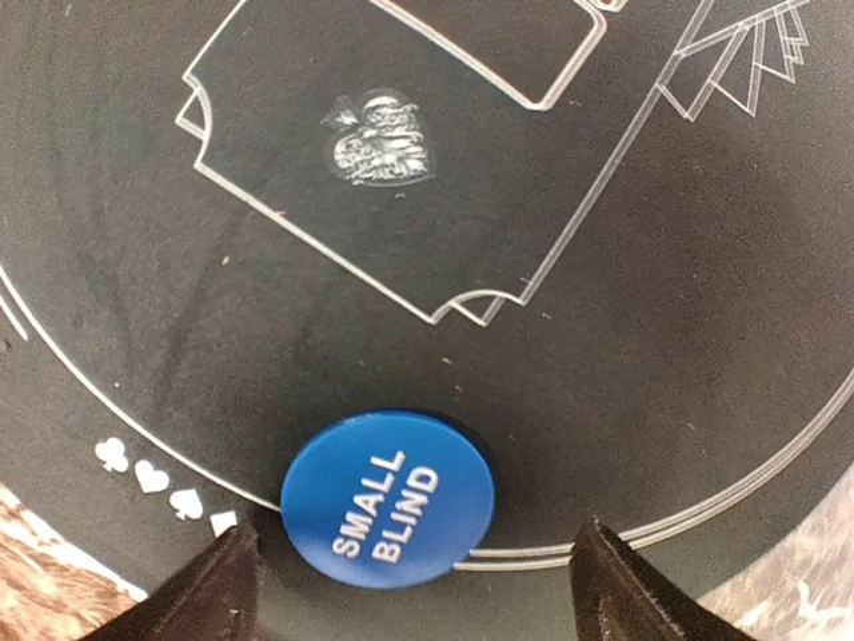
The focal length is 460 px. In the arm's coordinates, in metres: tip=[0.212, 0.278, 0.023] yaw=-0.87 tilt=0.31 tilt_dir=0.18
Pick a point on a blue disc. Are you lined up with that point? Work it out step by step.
Blue disc: pixel (390, 494)
Where the gripper would land: (412, 538)
Error right in the picture ≈ -0.005 m
Error up in the picture ≈ 0.014 m
Picture right, in the arm's axes = (cos(yaw), sin(yaw)) = (cos(-0.87), sin(-0.87)) = (0.645, -0.764)
Picture up, in the arm's axes = (-sin(yaw), cos(yaw)) = (0.764, 0.645)
Move = error right · picture right + error up · picture up = -0.005 · (0.645, -0.764) + 0.014 · (0.764, 0.645) = (0.007, 0.013) m
Target = tip + move = (0.212, 0.278) + (0.007, 0.013) = (0.219, 0.291) m
Length of the move = √(0.007² + 0.013²) = 0.015 m
Lined up (within 0.02 m)? 0.015 < 0.02, so yes
